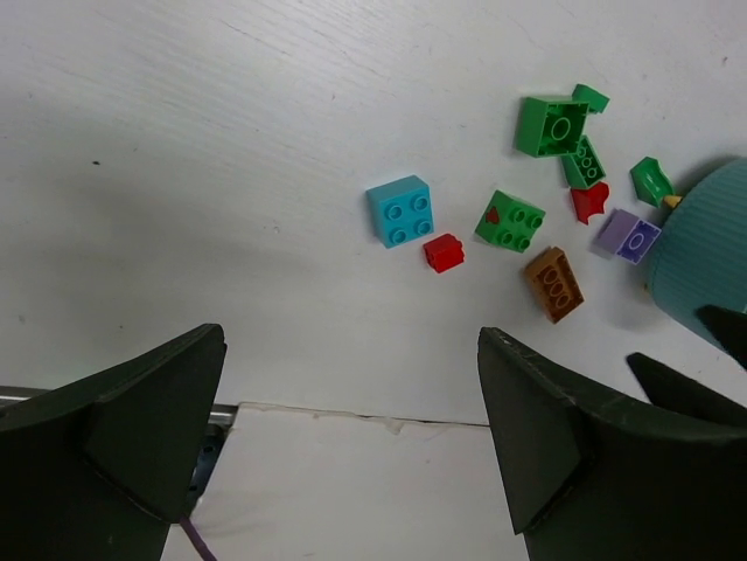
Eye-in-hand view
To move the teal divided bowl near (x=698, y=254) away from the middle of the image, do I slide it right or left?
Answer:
right
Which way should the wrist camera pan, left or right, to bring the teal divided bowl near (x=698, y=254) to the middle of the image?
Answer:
right
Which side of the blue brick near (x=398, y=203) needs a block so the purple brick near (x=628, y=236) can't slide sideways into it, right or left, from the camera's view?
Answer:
right
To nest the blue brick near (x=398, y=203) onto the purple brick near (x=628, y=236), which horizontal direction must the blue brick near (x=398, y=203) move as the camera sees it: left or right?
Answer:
right
